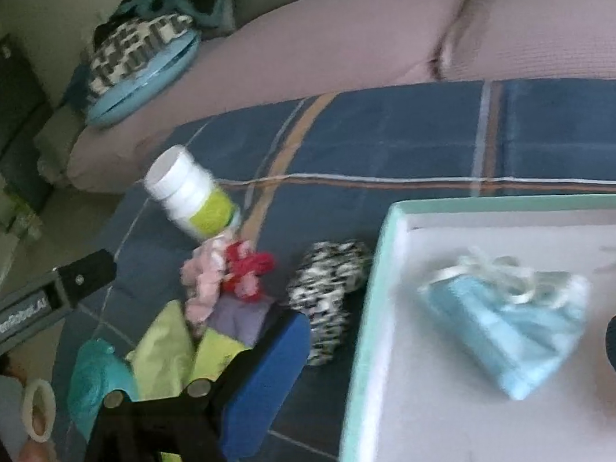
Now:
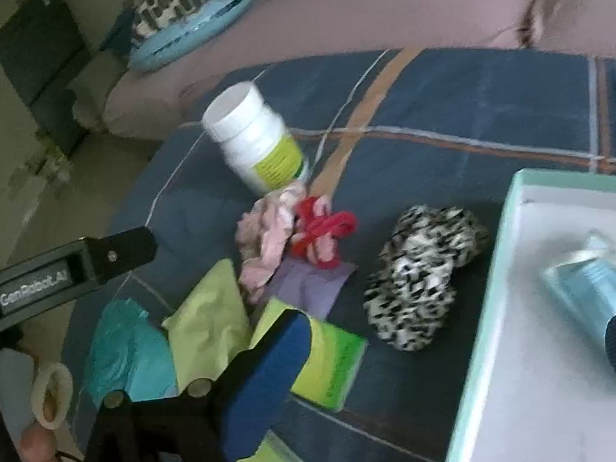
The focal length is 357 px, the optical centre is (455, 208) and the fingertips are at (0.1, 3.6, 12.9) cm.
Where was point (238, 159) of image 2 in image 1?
[177, 214]
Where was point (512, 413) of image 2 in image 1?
[403, 416]
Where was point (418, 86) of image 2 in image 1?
[329, 131]
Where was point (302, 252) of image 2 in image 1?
[232, 289]
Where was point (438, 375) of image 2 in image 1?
[338, 385]
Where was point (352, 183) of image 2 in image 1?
[271, 226]
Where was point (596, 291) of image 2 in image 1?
[460, 304]
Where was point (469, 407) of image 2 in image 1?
[359, 413]
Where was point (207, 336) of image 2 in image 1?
[162, 364]
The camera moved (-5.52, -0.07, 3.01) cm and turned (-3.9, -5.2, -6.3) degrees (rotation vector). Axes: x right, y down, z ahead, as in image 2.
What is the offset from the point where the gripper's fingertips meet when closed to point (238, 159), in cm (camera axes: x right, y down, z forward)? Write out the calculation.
Same point in image 1: (177, 214)
Lens distortion: too large to triangulate
Estimated depth ≈ 23.7 cm
Right of the camera ≈ -16.7 cm
Down from the camera ≈ -3.8 cm
Offset = (right, down, depth) - fingertips = (-16.7, -3.8, 23.7) - (0.1, 3.6, 12.9) = (-16.8, -7.4, 10.8) cm
If I closed now, would that point be between the fingertips? no
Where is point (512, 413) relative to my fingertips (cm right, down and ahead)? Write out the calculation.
Same point in image 1: (403, 416)
Lens distortion: too large to triangulate
Estimated depth ≈ 16.2 cm
Right of the camera ≈ 3.0 cm
Down from the camera ≈ 10.7 cm
Offset = (right, down, depth) - fingertips = (3.0, 10.7, 16.2) - (0.1, 3.6, 12.9) = (2.9, 7.1, 3.3) cm
If I closed now, would that point be between the fingertips? no
